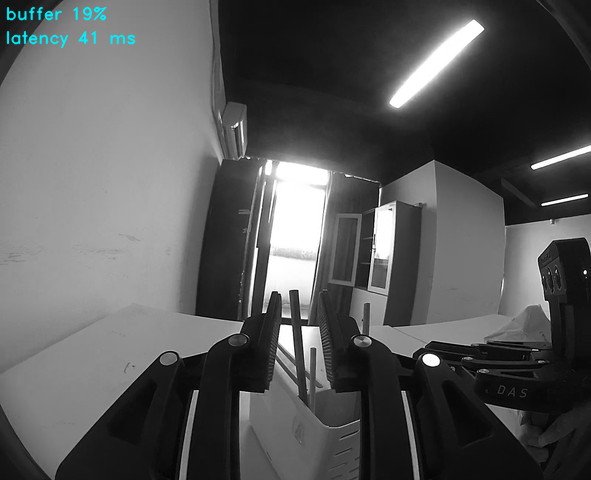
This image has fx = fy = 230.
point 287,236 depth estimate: 313.2 cm
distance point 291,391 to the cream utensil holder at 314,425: 4.3 cm
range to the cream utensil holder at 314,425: 12.7 cm
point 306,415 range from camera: 13.8 cm
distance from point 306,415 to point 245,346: 11.5 cm
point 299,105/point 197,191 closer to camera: point 197,191
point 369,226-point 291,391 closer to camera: point 291,391
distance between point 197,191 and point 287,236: 169.5 cm
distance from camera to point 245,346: 7.7 cm
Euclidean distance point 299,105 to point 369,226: 166.8 cm
